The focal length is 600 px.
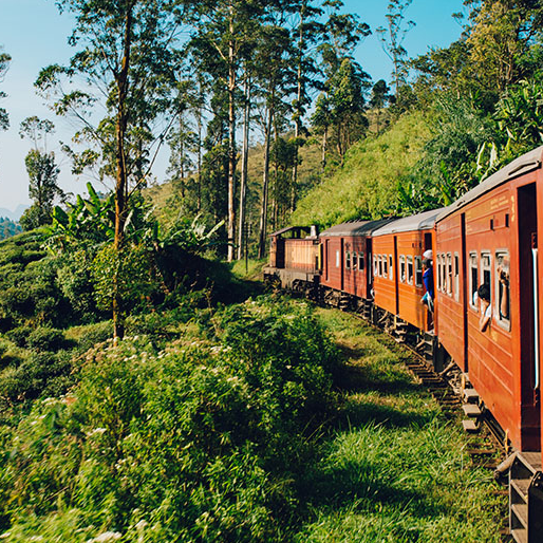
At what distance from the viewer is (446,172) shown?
21490 millimetres

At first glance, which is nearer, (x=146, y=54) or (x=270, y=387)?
(x=270, y=387)

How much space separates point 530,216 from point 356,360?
345 inches

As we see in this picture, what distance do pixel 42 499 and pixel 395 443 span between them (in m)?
4.62

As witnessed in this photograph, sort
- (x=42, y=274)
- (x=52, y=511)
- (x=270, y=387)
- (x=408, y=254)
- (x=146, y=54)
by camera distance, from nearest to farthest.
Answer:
(x=52, y=511)
(x=270, y=387)
(x=408, y=254)
(x=146, y=54)
(x=42, y=274)

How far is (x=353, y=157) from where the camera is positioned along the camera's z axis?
4751 centimetres

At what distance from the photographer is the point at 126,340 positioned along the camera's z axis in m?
8.97

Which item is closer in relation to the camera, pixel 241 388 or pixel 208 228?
pixel 241 388

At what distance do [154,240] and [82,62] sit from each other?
9.87 m

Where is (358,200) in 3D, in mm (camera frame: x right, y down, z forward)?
(5296, -4346, 36661)

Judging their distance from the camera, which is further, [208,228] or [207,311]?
[208,228]

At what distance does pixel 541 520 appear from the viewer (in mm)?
4952

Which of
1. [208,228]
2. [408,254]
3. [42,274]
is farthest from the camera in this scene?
[208,228]

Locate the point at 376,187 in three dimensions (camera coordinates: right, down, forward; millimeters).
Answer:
(6317, -5060, 36243)

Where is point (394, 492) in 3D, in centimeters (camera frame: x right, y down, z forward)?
(128, 230, 639)

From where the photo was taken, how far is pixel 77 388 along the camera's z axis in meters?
7.55

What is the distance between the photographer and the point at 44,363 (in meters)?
16.7

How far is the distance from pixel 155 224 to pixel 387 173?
16.5 meters

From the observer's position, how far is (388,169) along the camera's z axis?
120 ft

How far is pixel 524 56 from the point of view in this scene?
28.9 meters

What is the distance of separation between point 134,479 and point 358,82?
51.6 m

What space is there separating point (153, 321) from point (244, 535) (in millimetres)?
12558

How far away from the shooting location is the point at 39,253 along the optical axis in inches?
1343
